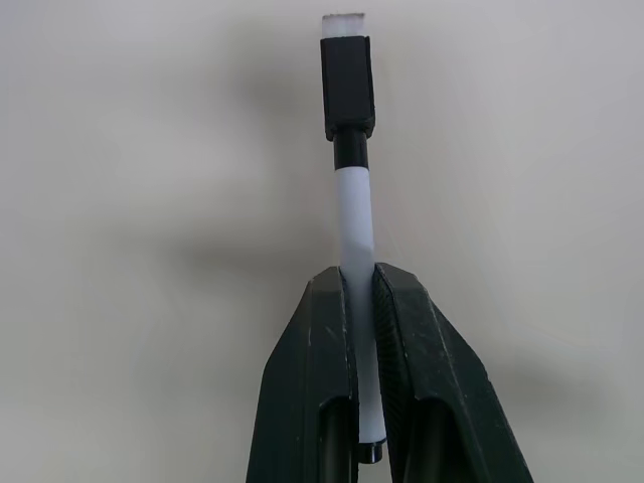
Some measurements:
Of the surface at (485,243) and the surface at (273,356), is the latter farther from the camera?
Answer: no
What is the true 3D distance from the surface at (536,340) to the surface at (273,356)?
Answer: roughly 7.5 centimeters
Is the surface at (536,340) less than 20 centimeters out from the lens?
Answer: yes
